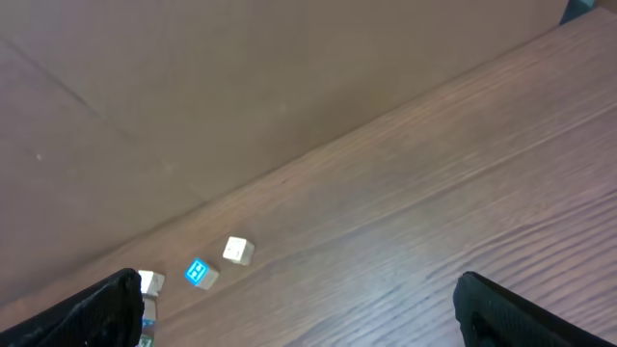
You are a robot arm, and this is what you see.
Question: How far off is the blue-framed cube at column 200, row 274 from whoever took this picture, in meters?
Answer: 0.443 meters

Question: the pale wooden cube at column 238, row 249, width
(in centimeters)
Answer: 4.0 centimeters

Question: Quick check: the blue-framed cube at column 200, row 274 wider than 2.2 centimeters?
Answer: yes

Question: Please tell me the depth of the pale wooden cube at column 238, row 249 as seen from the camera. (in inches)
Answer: 17.5 inches

